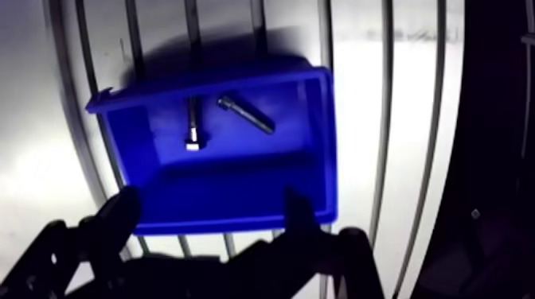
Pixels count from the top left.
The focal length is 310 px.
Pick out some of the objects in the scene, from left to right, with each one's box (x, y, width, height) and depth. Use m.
blue plastic bin: [86, 59, 251, 176], 0.243 m
metal bolt: [185, 98, 18, 53], 0.238 m
metal bolt: [217, 95, 58, 39], 0.224 m

